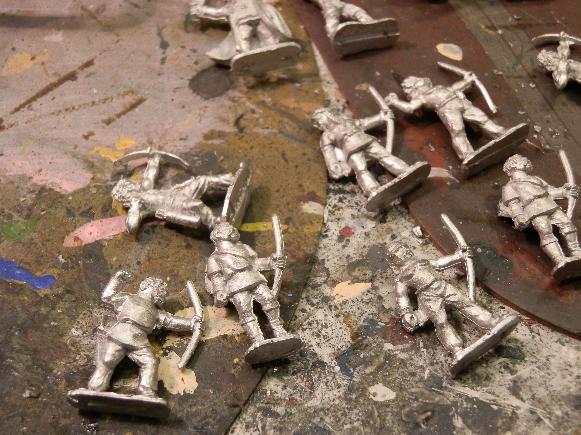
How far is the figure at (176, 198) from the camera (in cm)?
21.0
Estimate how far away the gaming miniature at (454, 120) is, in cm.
22.7
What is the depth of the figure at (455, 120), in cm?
22.7
